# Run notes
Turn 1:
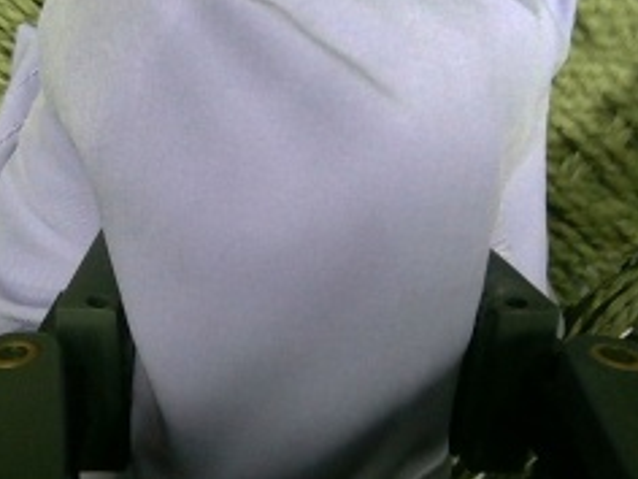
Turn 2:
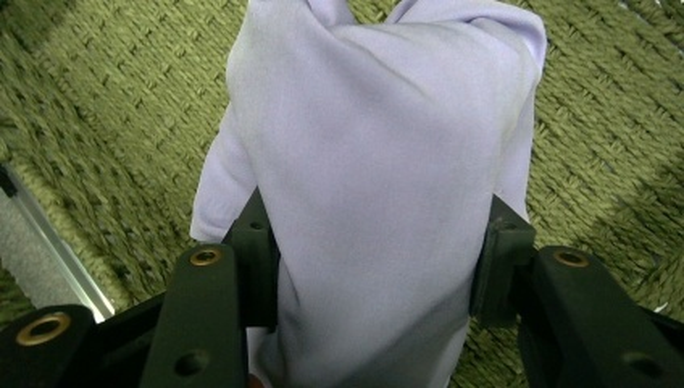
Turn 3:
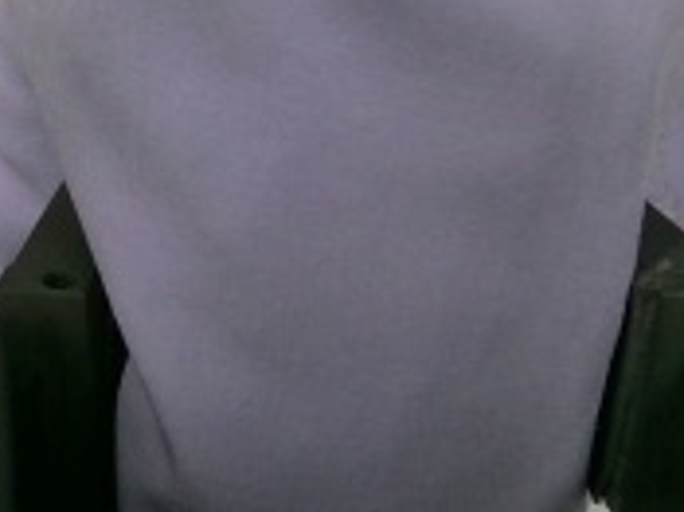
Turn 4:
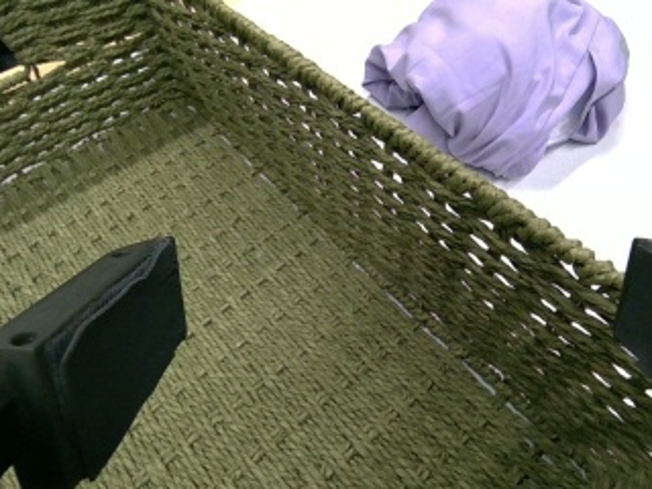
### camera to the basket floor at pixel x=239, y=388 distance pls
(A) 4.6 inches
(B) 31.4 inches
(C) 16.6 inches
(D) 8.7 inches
(D) 8.7 inches

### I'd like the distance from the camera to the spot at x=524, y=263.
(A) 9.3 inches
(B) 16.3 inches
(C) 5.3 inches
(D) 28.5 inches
(C) 5.3 inches

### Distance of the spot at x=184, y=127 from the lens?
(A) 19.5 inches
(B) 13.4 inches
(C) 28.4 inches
(B) 13.4 inches

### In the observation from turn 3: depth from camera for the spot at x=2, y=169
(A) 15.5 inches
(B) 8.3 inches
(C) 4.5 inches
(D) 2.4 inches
(C) 4.5 inches

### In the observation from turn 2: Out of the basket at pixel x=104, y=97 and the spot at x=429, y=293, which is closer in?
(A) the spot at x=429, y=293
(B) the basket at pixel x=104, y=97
(A) the spot at x=429, y=293

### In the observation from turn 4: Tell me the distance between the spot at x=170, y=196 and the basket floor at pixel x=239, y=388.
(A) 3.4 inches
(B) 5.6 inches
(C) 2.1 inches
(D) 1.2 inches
(B) 5.6 inches

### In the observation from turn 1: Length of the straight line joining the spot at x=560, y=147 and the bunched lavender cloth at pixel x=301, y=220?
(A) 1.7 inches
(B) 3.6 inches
(B) 3.6 inches

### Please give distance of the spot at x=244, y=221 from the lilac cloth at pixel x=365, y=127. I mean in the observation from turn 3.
0.5 inches

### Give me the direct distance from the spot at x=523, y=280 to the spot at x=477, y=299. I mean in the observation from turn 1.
0.4 inches

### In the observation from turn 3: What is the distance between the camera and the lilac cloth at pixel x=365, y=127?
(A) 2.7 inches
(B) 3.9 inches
(A) 2.7 inches

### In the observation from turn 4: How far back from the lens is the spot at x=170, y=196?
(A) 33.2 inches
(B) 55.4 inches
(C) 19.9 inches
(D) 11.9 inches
(D) 11.9 inches

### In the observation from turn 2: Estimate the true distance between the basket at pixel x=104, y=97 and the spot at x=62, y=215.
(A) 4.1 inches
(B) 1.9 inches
(A) 4.1 inches

